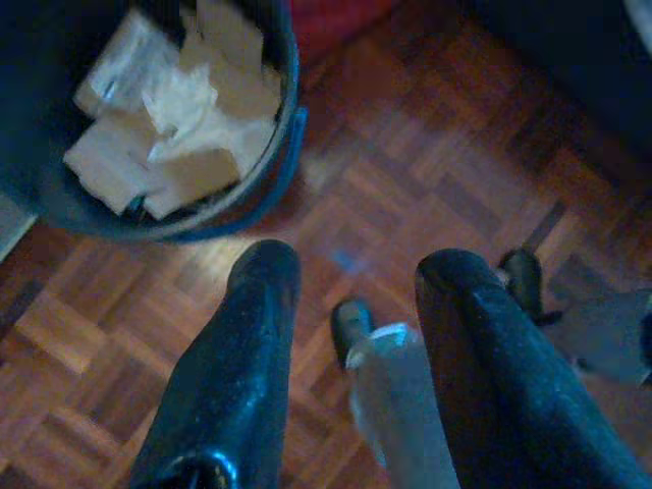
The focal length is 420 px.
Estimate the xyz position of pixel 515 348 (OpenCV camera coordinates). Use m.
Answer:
(0.028, 0.015, 0.062)

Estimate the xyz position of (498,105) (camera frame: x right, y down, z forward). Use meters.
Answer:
(0.278, -0.236, 0.664)

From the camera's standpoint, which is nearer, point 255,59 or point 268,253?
point 268,253

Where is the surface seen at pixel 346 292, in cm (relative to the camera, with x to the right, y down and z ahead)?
(3.1, 6.9, 66.9)

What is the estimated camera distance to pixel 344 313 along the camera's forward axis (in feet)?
2.09

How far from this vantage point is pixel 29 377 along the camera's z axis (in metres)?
0.65

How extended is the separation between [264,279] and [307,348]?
60.6 centimetres

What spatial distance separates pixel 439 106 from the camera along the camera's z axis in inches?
25.97

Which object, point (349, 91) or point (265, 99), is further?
point (349, 91)

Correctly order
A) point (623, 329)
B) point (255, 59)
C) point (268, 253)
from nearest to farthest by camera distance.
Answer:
point (268, 253) → point (623, 329) → point (255, 59)

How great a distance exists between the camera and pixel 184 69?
444 mm

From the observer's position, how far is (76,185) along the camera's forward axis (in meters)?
0.41

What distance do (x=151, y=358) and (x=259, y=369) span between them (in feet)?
2.21

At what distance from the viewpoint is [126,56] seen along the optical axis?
1.405ft

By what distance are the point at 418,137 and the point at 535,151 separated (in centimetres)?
19.6

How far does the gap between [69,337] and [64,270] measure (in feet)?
0.35

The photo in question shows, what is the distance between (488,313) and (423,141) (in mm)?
634

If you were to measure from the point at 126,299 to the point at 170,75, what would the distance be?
373mm

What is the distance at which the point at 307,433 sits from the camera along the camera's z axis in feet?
2.19

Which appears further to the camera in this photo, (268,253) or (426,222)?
(426,222)

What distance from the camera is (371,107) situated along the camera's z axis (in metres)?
0.66

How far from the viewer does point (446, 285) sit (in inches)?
3.32

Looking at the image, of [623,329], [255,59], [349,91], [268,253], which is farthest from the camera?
[349,91]
